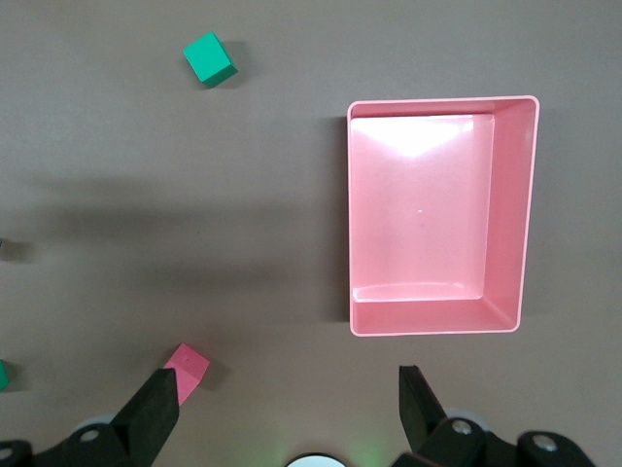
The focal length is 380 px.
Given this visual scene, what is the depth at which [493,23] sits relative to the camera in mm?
533

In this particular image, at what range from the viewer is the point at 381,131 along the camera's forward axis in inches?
22.41

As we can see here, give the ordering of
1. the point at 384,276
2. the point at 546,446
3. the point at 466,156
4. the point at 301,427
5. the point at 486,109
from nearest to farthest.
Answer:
the point at 546,446 < the point at 486,109 < the point at 466,156 < the point at 384,276 < the point at 301,427

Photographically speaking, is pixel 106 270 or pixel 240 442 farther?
pixel 240 442

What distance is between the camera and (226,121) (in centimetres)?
57.2

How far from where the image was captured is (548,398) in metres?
0.666

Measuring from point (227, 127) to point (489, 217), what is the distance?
431 millimetres

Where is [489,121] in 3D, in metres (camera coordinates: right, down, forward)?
(0.265, -0.171, 0.562)

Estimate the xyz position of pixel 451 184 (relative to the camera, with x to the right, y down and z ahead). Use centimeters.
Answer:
(21.5, -7.9, 58.5)

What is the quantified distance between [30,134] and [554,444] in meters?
0.731

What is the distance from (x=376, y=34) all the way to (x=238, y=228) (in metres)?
0.357

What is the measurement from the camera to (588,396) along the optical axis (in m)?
0.664

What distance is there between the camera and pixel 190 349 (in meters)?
0.658

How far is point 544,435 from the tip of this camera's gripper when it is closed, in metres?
0.098

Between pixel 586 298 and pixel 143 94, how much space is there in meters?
0.783

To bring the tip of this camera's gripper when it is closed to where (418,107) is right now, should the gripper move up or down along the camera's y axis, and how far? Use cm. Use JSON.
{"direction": "up", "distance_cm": 23.2}

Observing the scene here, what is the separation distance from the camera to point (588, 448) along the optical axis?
0.687 meters

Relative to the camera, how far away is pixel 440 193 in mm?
588

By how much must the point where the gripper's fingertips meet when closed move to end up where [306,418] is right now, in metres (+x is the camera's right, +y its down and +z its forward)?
(-0.002, 0.277, 0.523)

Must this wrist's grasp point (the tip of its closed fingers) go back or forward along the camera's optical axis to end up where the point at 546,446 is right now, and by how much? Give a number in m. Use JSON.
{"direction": "back", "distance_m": 0.071}

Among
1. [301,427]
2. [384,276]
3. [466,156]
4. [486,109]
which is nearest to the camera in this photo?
[486,109]

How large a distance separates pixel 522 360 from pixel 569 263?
0.186 meters

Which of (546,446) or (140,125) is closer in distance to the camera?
(546,446)

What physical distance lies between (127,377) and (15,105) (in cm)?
48.3

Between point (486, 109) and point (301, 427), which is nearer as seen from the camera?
point (486, 109)

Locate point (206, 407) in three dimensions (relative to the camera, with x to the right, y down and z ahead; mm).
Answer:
(-196, 316, 686)

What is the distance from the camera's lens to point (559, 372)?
25.75 inches
